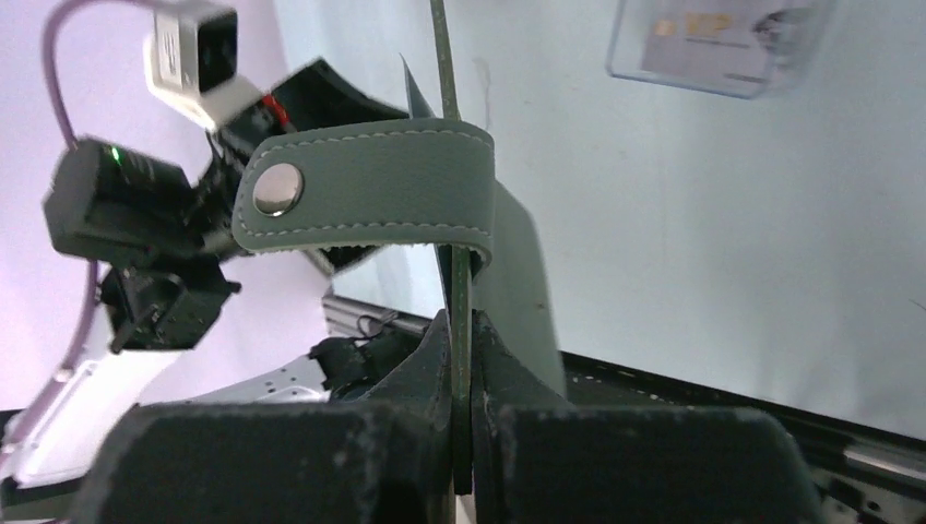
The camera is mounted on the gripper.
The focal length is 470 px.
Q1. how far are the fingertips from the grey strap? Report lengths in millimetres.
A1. About 70 mm from the grey strap.

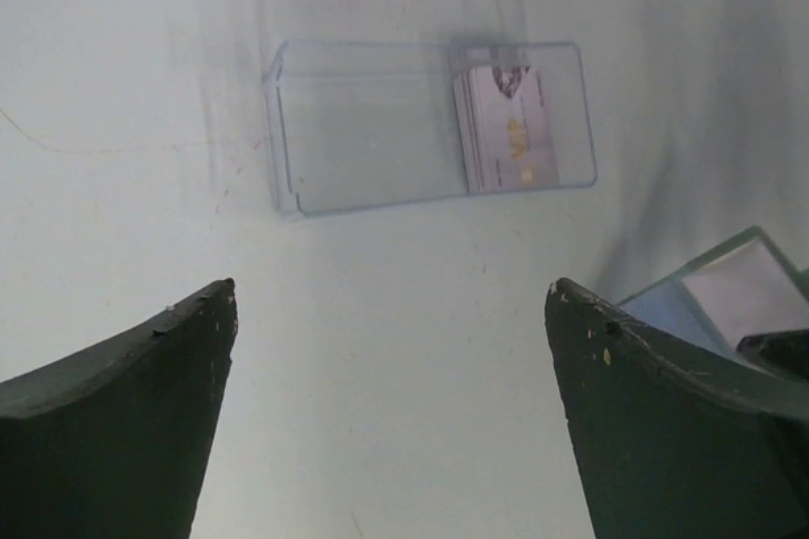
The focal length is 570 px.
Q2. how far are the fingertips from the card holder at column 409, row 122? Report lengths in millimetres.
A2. About 257 mm from the card holder at column 409, row 122.

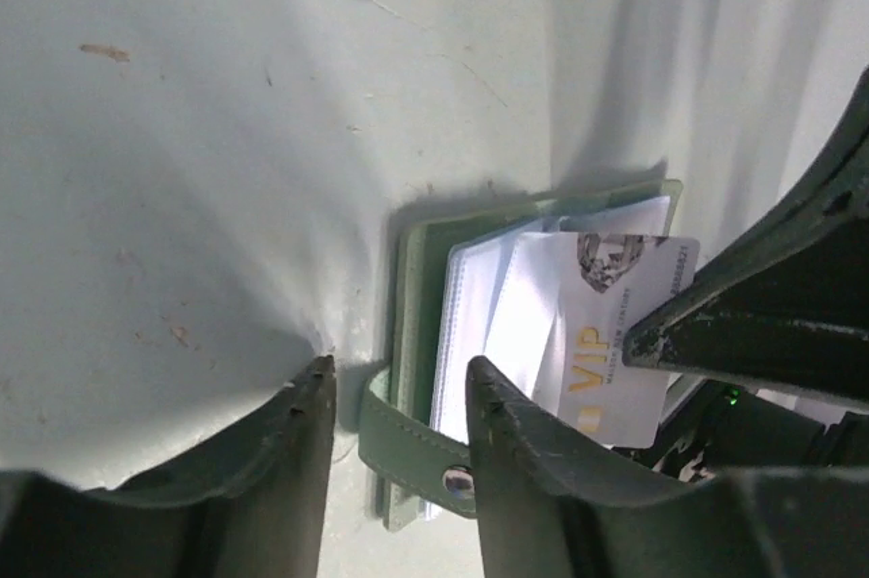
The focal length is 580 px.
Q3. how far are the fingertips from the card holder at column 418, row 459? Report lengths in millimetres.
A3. About 24 mm from the card holder.

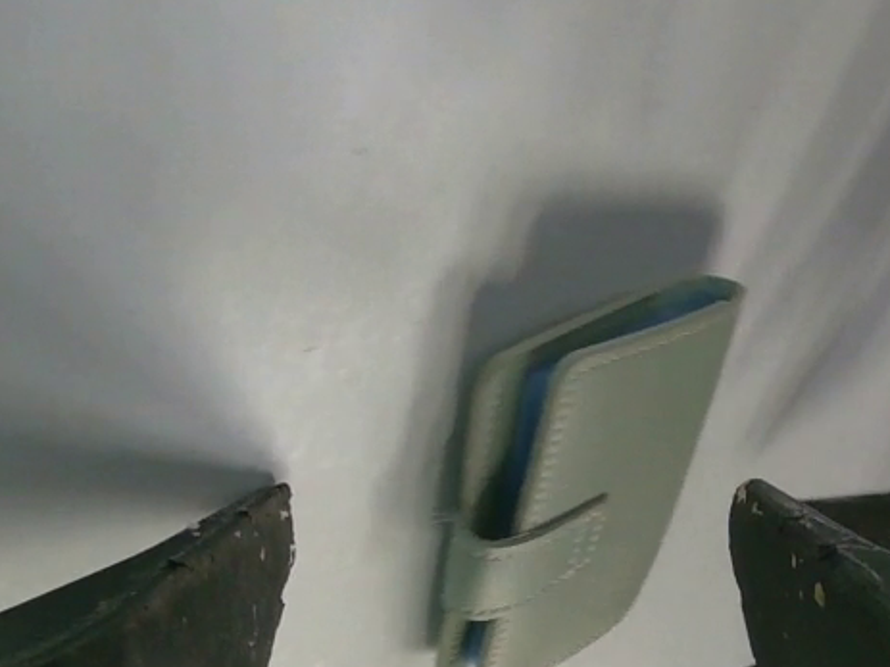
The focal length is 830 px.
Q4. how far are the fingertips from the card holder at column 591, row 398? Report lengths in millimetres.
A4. About 27 mm from the card holder.

